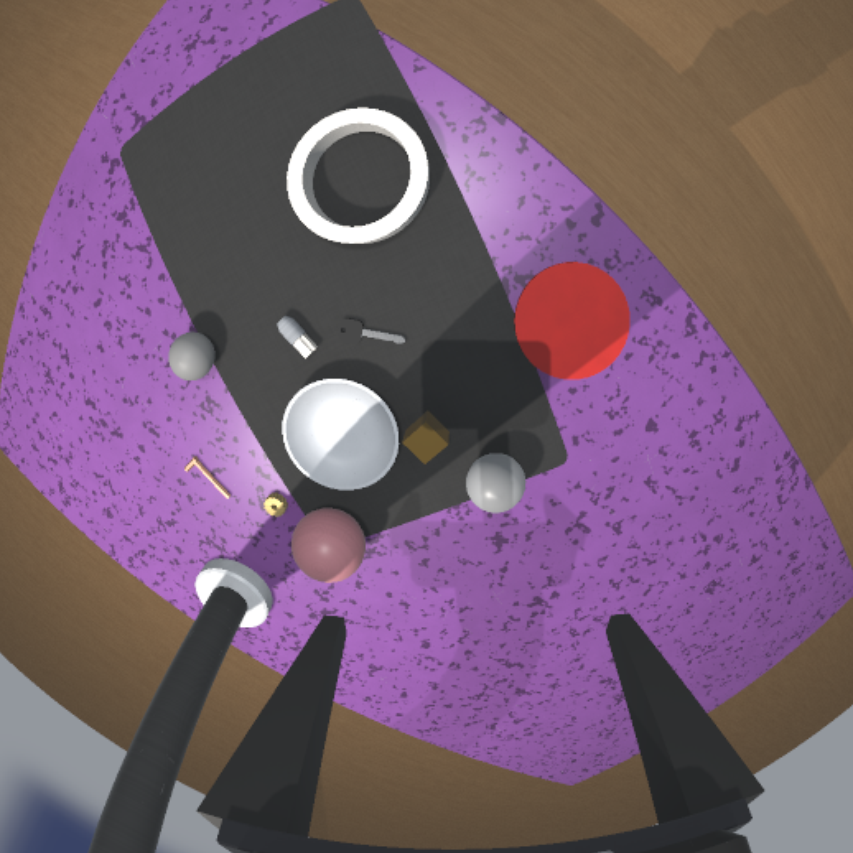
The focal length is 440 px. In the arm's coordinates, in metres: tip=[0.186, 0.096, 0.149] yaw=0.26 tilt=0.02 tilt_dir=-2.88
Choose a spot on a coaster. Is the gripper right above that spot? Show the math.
Coaster: at (572, 320)
Going straight down, the gripper lands at: (466, 382)
Error right in the picture ≈ 0.079 m
Error up in the picture ≈ 0.052 m
Picture right, in the arm's axes = (cos(yaw), sin(yaw)) = (cos(0.26), sin(0.26)) = (0.966, 0.257)
Picture up, in the arm's axes = (-sin(yaw), cos(yaw)) = (-0.257, 0.966)
Move = error right · picture right + error up · picture up = 0.079 · (0.966, 0.257) + 0.052 · (-0.257, 0.966) = (0.063, 0.071) m
New position = tip + move = (0.186, 0.096) + (0.063, 0.071) = (0.249, 0.167) m
Distance to move = √(0.063² + 0.071²) = 0.095 m
Lined up (within 0.02 m)? 0.095 ≥ 0.02, so no
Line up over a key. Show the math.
Key: at (359, 331)
Going straight down, the gripper lands at: (466, 382)
Error right in the picture ≈ -0.081 m
Error up in the picture ≈ 0.040 m
Picture right, in the arm's axes = (cos(yaw), sin(yaw)) = (cos(0.26), sin(0.26)) = (0.966, 0.257)
Picture up, in the arm's axes = (-sin(yaw), cos(yaw)) = (-0.257, 0.966)
Move = error right · picture right + error up · picture up = -0.081 · (0.966, 0.257) + 0.040 · (-0.257, 0.966) = (-0.089, 0.018) m
New position = tip + move = (0.186, 0.096) + (-0.089, 0.018) = (0.097, 0.114) m
Distance to move = √((-0.089)² + 0.018²) = 0.091 m
Already lined up (within 0.02 m)? 0.091 ≥ 0.02, so no
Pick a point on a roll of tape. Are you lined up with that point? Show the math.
Roll of tape: at (325, 140)
Going straight down, the gripper lands at: (466, 382)
Error right in the picture ≈ -0.103 m
Error up in the picture ≈ 0.185 m
Picture right, in the arm's axes = (cos(yaw), sin(yaw)) = (cos(0.26), sin(0.26)) = (0.966, 0.257)
Picture up, in the arm's axes = (-sin(yaw), cos(yaw)) = (-0.257, 0.966)
Move = error right · picture right + error up · picture up = -0.103 · (0.966, 0.257) + 0.185 · (-0.257, 0.966) = (-0.147, 0.152) m
New position = tip + move = (0.186, 0.096) + (-0.147, 0.152) = (0.039, 0.248) m
Distance to move = √((-0.147)² + 0.152²) = 0.211 m
Lined up (within 0.02 m)? 0.211 ≥ 0.02, so no
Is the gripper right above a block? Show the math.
Block: at (425, 437)
Going straight down, the gripper lands at: (466, 382)
Error right in the picture ≈ -0.029 m
Error up in the picture ≈ -0.037 m
Picture right, in the arm's axes = (cos(yaw), sin(yaw)) = (cos(0.26), sin(0.26)) = (0.966, 0.257)
Picture up, in the arm's axes = (-sin(yaw), cos(yaw)) = (-0.257, 0.966)
Move = error right · picture right + error up · picture up = -0.029 · (0.966, 0.257) + (-0.037) · (-0.257, 0.966) = (-0.019, -0.043) m
New position = tip + move = (0.186, 0.096) + (-0.019, -0.043) = (0.167, 0.053) m
Distance to move = √((-0.019)² + (-0.043)²) = 0.047 m
Lined up (within 0.02 m)? 0.047 ≥ 0.02, so no
